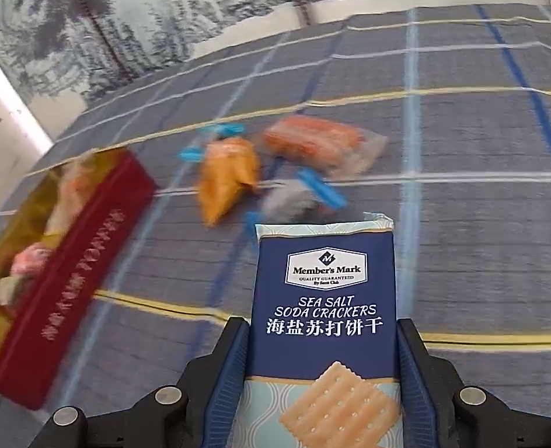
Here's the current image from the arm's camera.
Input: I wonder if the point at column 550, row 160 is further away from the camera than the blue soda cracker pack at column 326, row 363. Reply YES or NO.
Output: YES
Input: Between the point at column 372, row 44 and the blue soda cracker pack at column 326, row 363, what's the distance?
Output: 39.8 cm
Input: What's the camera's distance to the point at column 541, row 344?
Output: Its depth is about 11.7 cm.
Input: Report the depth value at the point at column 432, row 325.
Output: 14.7 cm.
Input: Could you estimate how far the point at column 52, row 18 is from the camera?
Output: 70.7 cm, roughly.
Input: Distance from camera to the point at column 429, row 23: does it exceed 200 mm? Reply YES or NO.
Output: YES
